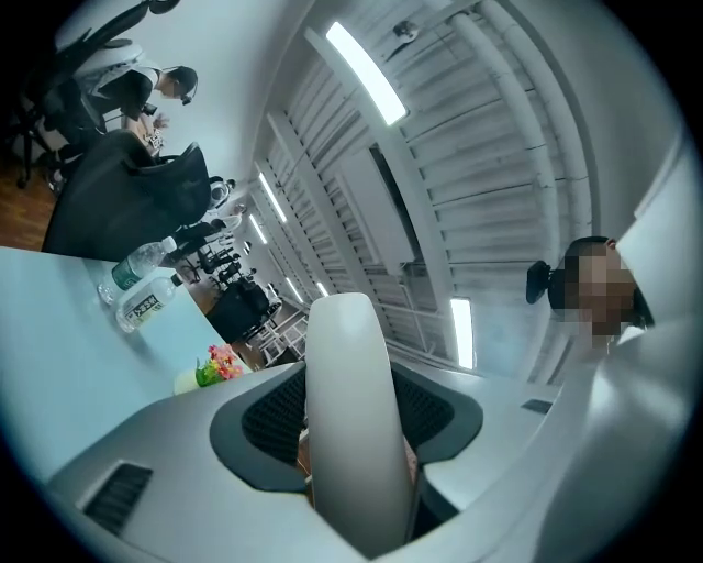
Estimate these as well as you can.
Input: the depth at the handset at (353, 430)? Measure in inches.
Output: Roughly 2.6 inches
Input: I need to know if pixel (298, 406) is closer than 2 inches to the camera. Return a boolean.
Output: False
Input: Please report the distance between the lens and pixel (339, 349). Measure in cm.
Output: Roughly 9.1 centimeters
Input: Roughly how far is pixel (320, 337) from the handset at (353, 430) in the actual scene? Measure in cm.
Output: Roughly 5.5 centimeters
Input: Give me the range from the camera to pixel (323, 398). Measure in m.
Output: Roughly 0.078 meters
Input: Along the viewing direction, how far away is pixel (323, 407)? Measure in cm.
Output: Roughly 7.6 centimeters
